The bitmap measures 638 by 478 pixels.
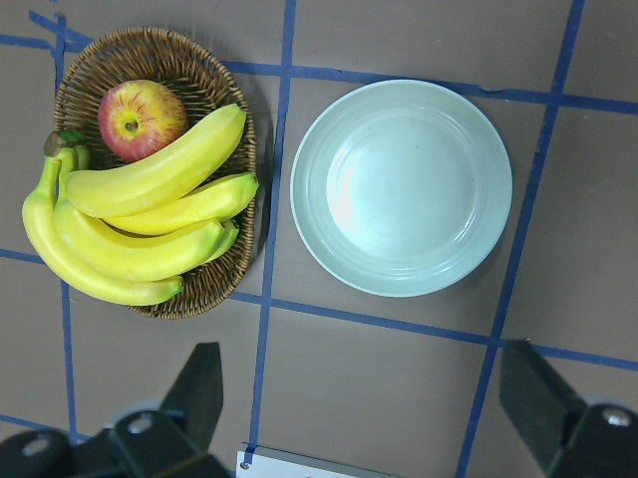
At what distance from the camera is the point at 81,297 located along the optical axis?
0.538m

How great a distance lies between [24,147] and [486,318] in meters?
0.516

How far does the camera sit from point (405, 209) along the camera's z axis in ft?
1.438

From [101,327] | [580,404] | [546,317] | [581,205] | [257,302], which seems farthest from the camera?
[101,327]

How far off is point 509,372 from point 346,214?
319 mm

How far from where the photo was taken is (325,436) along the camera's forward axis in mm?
532

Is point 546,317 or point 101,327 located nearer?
point 546,317

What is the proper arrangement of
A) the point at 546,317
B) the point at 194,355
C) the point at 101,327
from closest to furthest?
the point at 194,355, the point at 546,317, the point at 101,327

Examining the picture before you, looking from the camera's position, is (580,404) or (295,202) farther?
(295,202)

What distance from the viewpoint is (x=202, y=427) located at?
12.2cm

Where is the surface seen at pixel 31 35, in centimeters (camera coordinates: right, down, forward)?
(-29.7, -20.3, 46.5)

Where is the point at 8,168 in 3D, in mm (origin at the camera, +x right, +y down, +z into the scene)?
(-349, -75, 509)

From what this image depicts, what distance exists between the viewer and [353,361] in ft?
1.639

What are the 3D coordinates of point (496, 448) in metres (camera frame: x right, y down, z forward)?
(0.182, 0.227, 0.499)

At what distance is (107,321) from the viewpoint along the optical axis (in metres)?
0.540

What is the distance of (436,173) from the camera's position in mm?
425

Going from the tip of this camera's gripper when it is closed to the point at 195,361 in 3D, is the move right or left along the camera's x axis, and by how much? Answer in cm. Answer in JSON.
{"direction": "left", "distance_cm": 4.8}

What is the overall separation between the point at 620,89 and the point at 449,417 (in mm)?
355

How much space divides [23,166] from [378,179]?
38.5 centimetres

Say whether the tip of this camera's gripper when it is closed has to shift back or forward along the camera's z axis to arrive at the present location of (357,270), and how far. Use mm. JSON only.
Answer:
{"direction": "forward", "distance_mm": 292}

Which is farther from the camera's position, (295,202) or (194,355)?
(295,202)

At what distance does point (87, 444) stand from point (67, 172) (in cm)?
38.8

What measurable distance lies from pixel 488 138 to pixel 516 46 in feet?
0.266

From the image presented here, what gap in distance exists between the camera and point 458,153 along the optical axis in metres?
0.415

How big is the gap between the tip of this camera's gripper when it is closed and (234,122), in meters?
0.286

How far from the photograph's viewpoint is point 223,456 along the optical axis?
1.855ft

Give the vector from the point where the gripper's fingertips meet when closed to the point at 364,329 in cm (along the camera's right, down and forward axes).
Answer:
(2.8, 5.7, 32.8)
